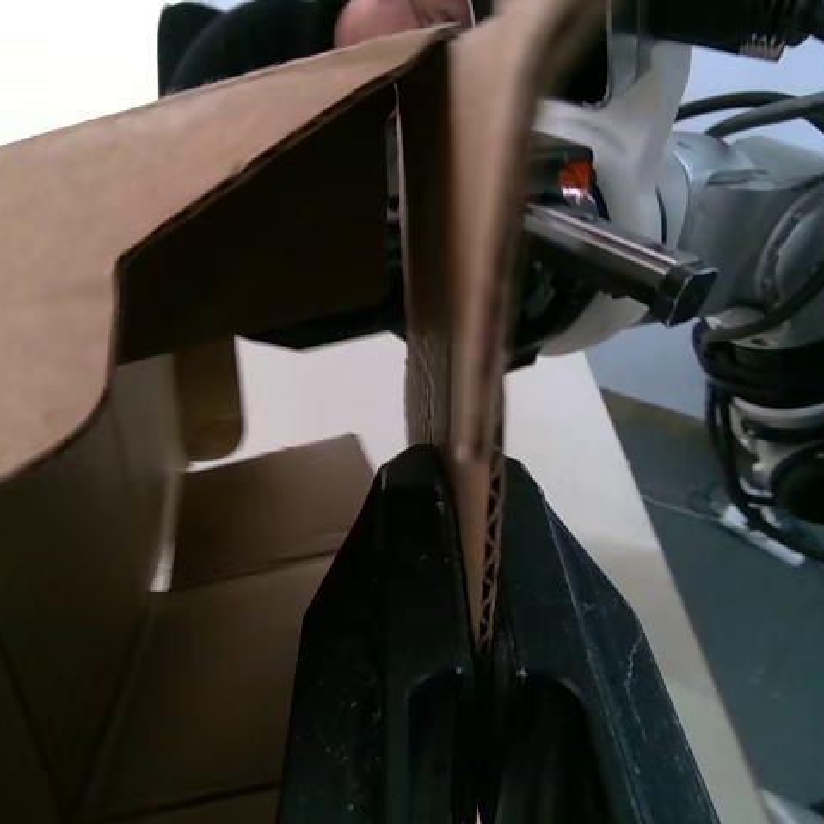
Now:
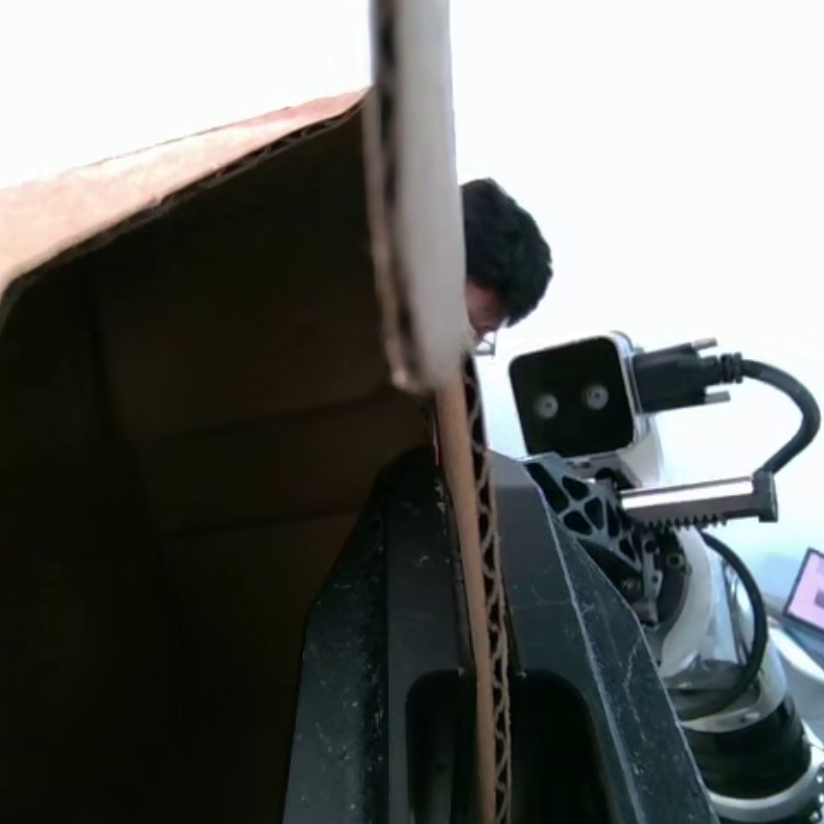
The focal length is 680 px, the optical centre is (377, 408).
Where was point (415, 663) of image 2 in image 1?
on the gripper
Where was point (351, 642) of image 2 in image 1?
on the gripper
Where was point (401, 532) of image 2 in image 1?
on the gripper
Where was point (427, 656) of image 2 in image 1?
on the gripper
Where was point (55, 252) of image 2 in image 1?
on the gripper
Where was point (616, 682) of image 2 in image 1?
on the gripper
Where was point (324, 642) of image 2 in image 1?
on the gripper
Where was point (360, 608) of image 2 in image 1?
on the gripper
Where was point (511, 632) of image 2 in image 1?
on the gripper
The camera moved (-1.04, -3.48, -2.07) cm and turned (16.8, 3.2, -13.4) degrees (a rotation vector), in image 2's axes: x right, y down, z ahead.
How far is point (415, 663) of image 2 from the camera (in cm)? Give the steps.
In image 1: it moves with the camera, so can't triangulate
Depth by eye ≈ 6.0 cm
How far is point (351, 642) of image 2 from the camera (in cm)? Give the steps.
In image 1: it moves with the camera, so can't triangulate
Depth by eye ≈ 5.9 cm
